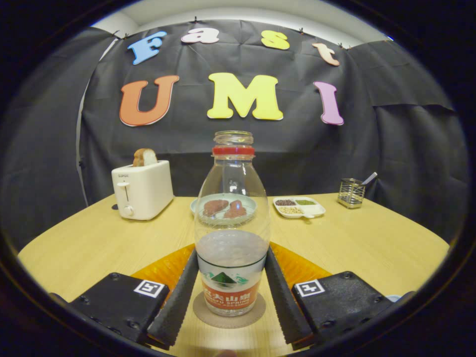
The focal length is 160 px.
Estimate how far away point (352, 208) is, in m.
0.458
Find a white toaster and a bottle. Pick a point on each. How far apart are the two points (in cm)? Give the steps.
White toaster: pixel (143, 189), depth ≈ 38.2 cm
Bottle: pixel (232, 206), depth ≈ 10.3 cm
Offset in the image plane ≈ 22.9 cm
Depth offset = 38.2 − 10.3 = 27.9 cm
Total distance = √(offset in the image plane² + depth offset²) = √(22.9² + 27.9²) = 36.1 cm
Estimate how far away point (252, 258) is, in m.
0.102
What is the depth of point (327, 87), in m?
0.653
